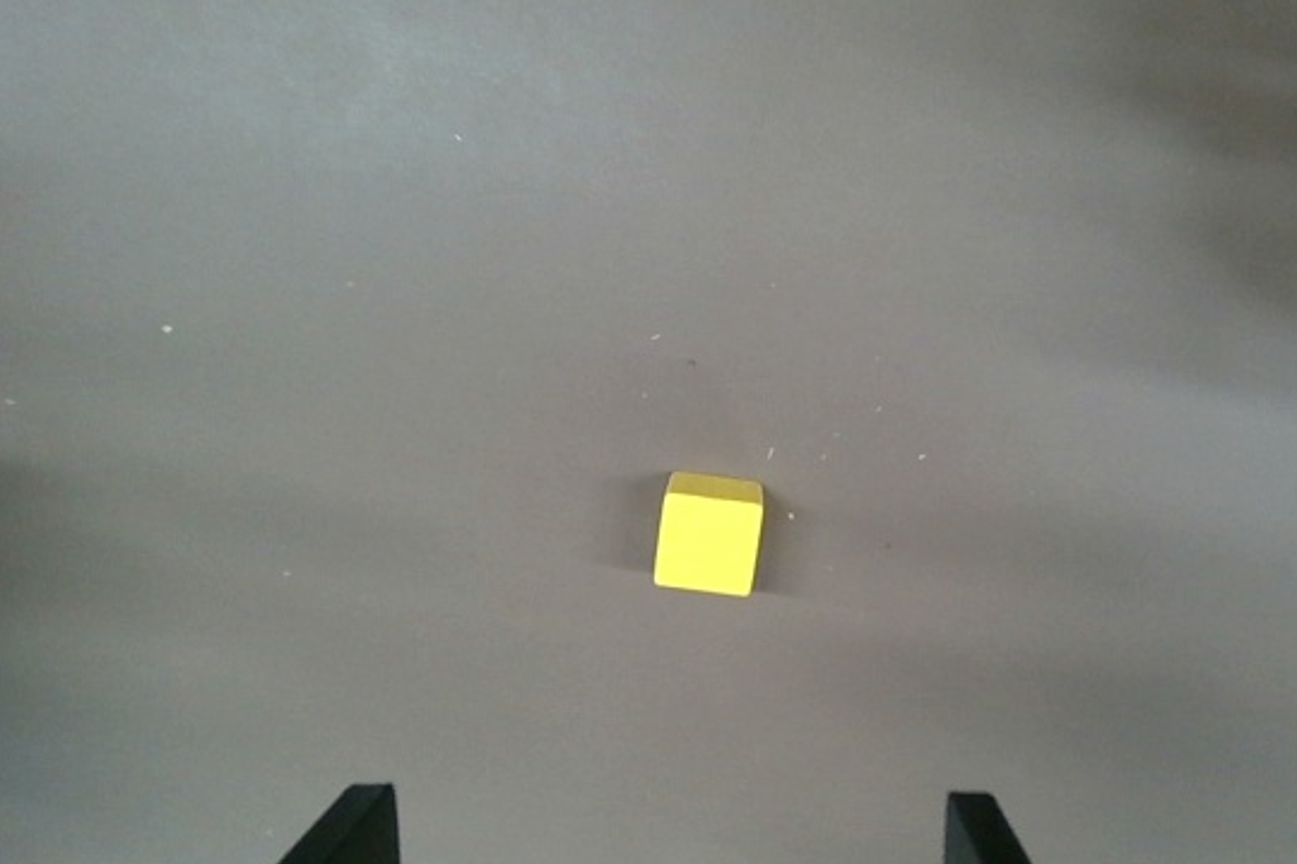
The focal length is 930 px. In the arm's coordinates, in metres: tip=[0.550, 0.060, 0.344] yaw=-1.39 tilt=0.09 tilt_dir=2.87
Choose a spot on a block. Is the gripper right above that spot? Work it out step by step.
Block: pixel (713, 513)
Where the gripper would land: (741, 459)
Offset right in the image ≈ -0.013 m
Offset up in the image ≈ -0.019 m
Image right, in the arm's axes = (cos(yaw), sin(yaw)) = (cos(-1.39), sin(-1.39)) = (0.180, -0.984)
Image up, in the arm's axes = (-sin(yaw), cos(yaw)) = (0.984, 0.180)
Move = offset right * image right + offset up * image up = -0.013 * (0.180, -0.984) + (-0.019) * (0.984, 0.180) = (-0.021, 0.009) m
Target = tip + move = (0.550, 0.060) + (-0.021, 0.009) = (0.529, 0.069) m
Length of the move = sqrt((-0.021)^2 + 0.009^2) = 0.023 m
Lined up (within 0.02 m)? 0.023 >= 0.02, so no
